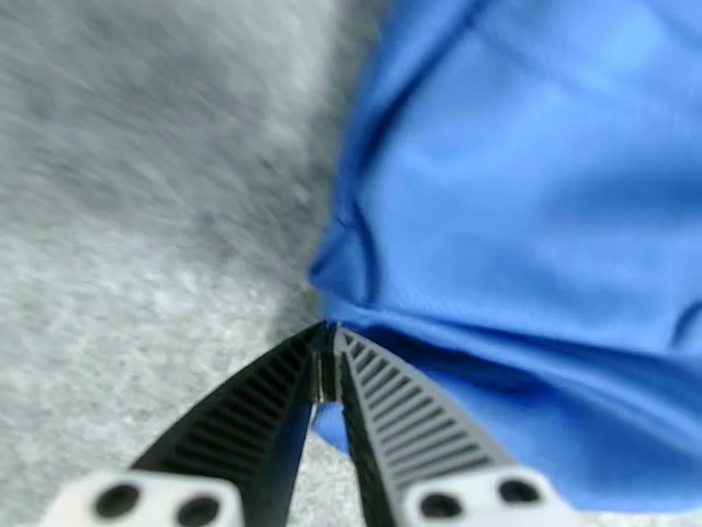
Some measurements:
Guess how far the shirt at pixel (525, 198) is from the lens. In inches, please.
4.7
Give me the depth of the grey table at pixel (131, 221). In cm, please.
12.5
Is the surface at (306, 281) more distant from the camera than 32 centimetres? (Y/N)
N.
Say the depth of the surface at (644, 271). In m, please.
0.123
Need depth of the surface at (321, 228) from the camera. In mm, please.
126
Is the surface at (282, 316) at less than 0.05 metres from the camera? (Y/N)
N.
